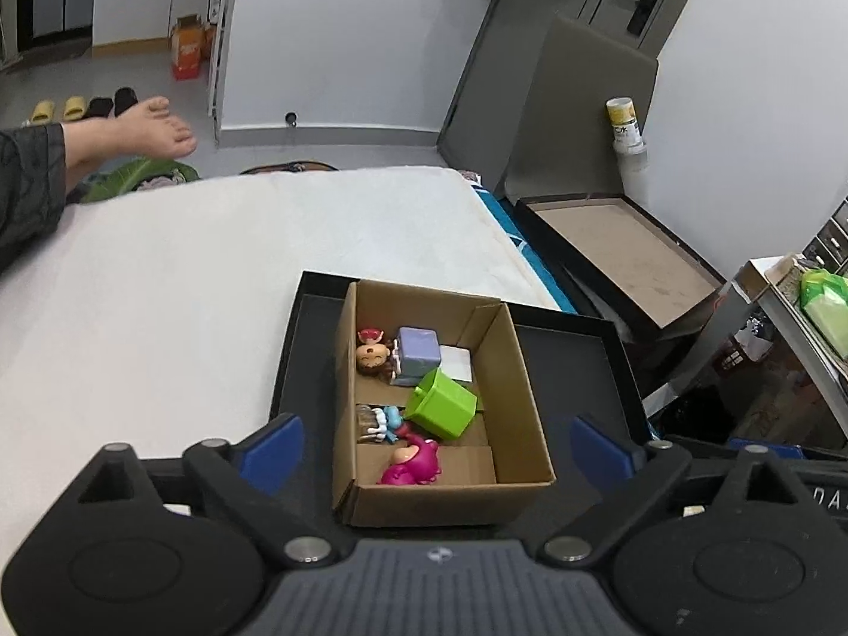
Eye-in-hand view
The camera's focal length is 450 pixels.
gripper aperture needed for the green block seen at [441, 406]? My estimate is 59 mm.
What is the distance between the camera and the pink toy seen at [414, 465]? Roughly 352 mm.
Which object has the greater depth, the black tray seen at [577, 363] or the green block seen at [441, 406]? The black tray is farther.
